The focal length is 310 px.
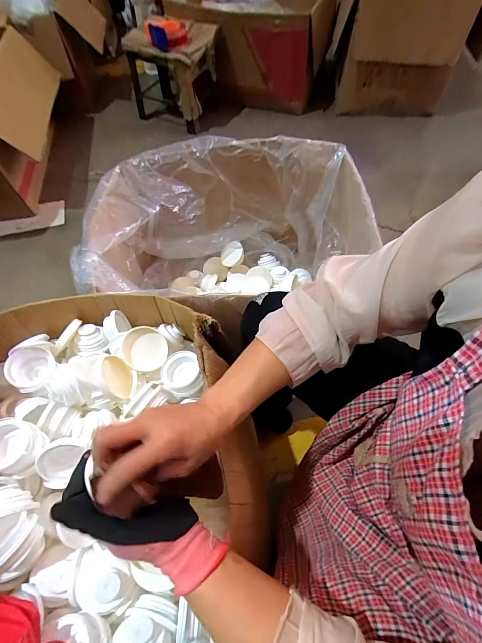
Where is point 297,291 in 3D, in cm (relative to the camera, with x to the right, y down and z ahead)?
(7.2, -3.3, 39.7)

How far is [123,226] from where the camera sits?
0.760 m

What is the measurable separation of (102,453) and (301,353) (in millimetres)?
229

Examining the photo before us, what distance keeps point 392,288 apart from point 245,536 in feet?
1.167

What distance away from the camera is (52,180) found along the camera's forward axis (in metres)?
1.283

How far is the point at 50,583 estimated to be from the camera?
37.7cm

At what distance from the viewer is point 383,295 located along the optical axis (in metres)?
0.315

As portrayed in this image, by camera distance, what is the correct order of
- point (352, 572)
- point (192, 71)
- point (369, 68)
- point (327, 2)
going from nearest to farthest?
1. point (352, 572)
2. point (192, 71)
3. point (369, 68)
4. point (327, 2)

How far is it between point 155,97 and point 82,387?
1.357m

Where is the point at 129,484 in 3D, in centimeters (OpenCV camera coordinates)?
(-9.1, 13.4, 23.6)

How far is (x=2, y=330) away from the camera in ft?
1.913

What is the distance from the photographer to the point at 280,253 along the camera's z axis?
101.4 centimetres

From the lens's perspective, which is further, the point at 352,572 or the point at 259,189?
the point at 259,189

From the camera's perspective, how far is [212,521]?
1.287ft

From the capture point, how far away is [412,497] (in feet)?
0.799

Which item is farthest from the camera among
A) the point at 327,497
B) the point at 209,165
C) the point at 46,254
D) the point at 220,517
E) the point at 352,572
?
the point at 46,254

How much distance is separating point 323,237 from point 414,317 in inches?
24.06

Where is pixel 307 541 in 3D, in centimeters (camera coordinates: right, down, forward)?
(11.7, 39.0, 49.0)

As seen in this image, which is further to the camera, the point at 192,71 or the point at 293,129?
the point at 293,129

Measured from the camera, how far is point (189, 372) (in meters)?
0.562

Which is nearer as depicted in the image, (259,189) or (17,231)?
(259,189)

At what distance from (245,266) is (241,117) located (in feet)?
3.134

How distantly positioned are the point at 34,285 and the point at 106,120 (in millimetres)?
745
